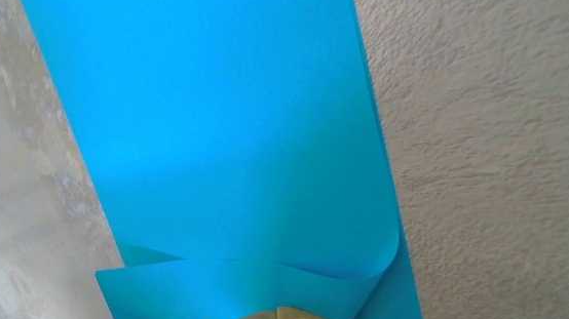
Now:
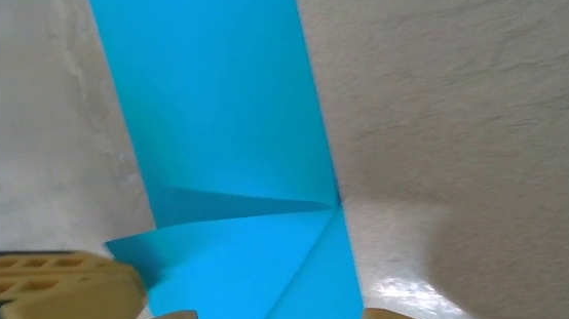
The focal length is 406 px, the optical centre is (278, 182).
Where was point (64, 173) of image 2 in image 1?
[3, 195]
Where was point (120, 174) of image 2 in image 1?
[66, 202]
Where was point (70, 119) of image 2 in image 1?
[2, 130]
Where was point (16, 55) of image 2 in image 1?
out of view
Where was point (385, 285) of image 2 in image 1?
out of view
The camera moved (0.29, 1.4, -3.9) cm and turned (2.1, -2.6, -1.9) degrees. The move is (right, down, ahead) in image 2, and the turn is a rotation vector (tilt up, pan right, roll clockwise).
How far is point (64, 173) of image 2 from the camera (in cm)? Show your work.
Same point in image 1: (3, 195)
Lens distortion: small
Without the rotation = (3, 195) rotated by (-2.1, 2.6, 1.9) degrees = (28, 201)
Parallax in x = 28 - 64 = -36 px
Pixels from centre = 28 - 278 = -250 px
Depth = (focal length * move right - pixels from centre * move ahead) / parallax = (406 * 0.29 - (-250) * (-3.9)) / (-36) = (117.74 - 975) / (-36) = -857.26 / (-36) = 23.8 cm
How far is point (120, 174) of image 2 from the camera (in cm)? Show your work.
Same point in image 1: (66, 202)
Lens distortion: small
Without the rotation = (66, 202) rotated by (-2.1, 2.6, 1.9) degrees = (88, 210)
Parallax in y = 210 - 174 = 36 px
Pixels from centre = 210 - 182 = 28 px
Depth = (focal length * move down - pixels from centre * move ahead) / parallax = (406 * 1.4 - 28 * (-3.9)) / 36 = (568.4 - (-109.2)) / 36 = 677.6 / 36 = 18.8 cm
